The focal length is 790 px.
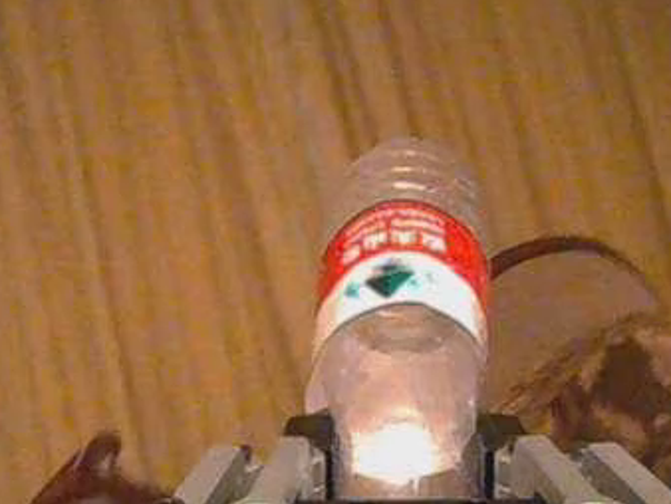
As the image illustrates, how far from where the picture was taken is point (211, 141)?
2243 millimetres

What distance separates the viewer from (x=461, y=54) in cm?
250.8

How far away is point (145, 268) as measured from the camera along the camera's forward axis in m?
2.155

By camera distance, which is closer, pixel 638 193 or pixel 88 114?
pixel 88 114

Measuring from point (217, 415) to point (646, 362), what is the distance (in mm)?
1150

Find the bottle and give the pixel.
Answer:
(400,286)

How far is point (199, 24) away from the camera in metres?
2.278

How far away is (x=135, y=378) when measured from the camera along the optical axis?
211.9 cm

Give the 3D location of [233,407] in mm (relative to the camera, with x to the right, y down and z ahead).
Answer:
(-283, 434, 2187)

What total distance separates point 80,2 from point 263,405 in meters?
1.238

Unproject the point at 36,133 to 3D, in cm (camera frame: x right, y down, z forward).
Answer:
(-80.0, -31.7, 212.1)

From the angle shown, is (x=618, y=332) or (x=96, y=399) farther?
(x=96, y=399)

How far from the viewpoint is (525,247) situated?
188.1 cm

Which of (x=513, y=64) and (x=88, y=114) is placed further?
(x=513, y=64)

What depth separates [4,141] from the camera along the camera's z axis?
2096 millimetres

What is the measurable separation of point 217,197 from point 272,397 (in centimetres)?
58.9

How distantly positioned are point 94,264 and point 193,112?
511 mm

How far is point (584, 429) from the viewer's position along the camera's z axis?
152.3cm
